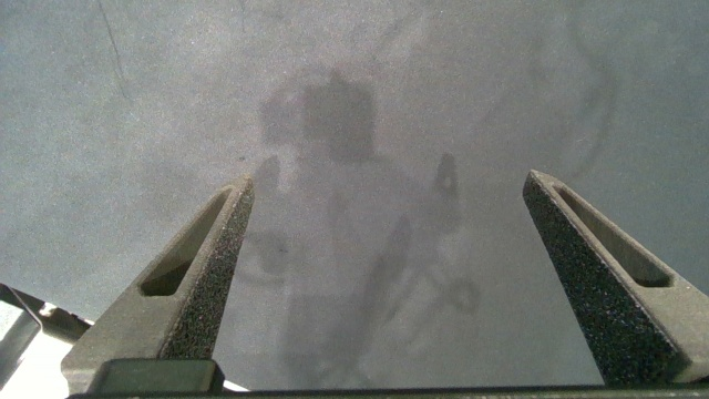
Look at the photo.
Does the camera see the point at (216,255) from a shorter distance than the point at (314,380)? Return a boolean. -> True
Checking: how far is the point at (691,84) from my camera right now? -> 21.3 centimeters
What distance is the point at (682,194) from the camera at? -> 23.3 centimeters
The point at (49,125) or the point at (474,310): which one is farther away from the camera? -> The point at (474,310)
Estimate depth: the point at (358,345). -> 24.5 centimeters
From the point at (49,125), how far is the point at (682,194)? -> 37.9 centimeters
